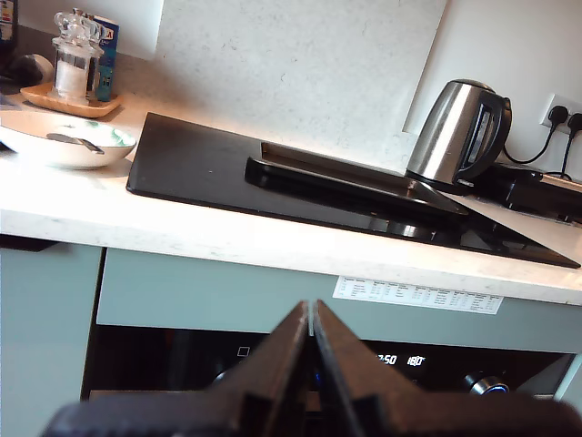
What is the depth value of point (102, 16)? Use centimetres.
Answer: 89.2
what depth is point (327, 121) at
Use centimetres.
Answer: 110.4
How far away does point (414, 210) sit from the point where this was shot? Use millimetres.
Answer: 628
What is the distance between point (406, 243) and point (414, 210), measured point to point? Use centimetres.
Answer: 15.9
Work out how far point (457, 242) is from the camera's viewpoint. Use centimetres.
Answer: 53.4
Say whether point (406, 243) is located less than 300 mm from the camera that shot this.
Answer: No
